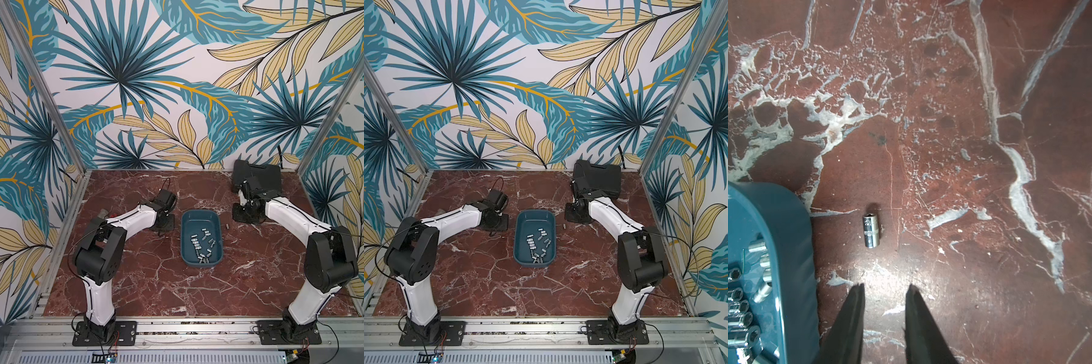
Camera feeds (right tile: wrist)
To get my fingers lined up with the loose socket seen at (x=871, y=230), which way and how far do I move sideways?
left 11mm
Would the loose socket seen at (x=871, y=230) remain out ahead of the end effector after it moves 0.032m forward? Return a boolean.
true
